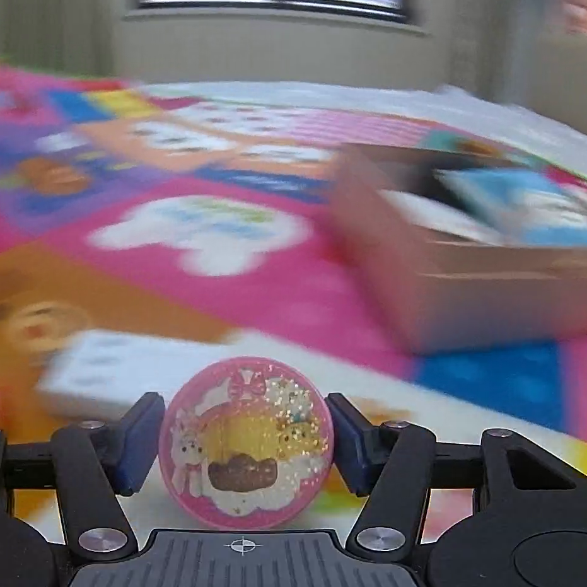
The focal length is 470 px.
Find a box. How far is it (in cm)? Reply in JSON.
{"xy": [480, 276], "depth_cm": 22.1}
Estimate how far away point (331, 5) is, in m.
1.902
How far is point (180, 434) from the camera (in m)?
0.124
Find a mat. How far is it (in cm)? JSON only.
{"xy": [176, 276], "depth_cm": 30.9}
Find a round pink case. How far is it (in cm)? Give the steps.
Location: (244, 440)
Endpoints: (160, 437), (333, 448)
Size in pixels = √((333 - 160)² + (448 - 437)²) = 173 px
Physical size ≈ 4.7 cm
Distance = focal length × physical size / size in pixels = 470 × 4.7 / 173 = 12.8 cm
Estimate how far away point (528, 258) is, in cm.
22.1
